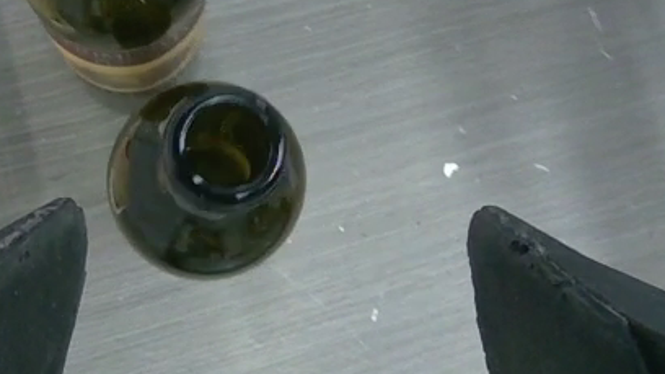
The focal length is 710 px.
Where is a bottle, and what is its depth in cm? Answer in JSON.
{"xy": [206, 165], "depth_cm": 15.1}
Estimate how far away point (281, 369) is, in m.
0.434
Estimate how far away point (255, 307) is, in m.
0.436
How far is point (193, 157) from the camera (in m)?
0.151
